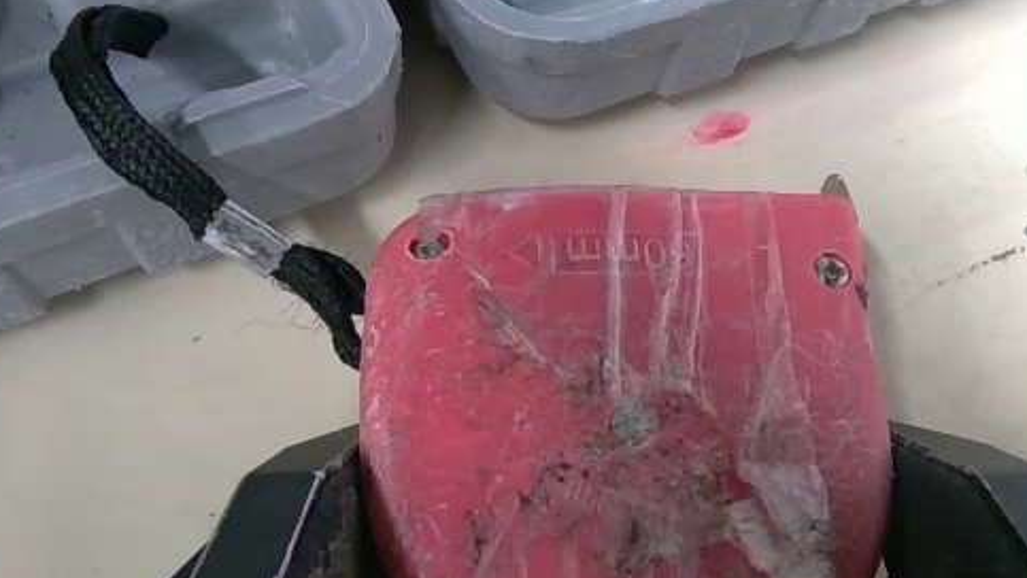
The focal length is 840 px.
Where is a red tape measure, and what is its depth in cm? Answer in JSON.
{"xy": [611, 440], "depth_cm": 8.5}
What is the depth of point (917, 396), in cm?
11.0
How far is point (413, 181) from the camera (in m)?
0.118
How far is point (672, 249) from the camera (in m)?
0.094
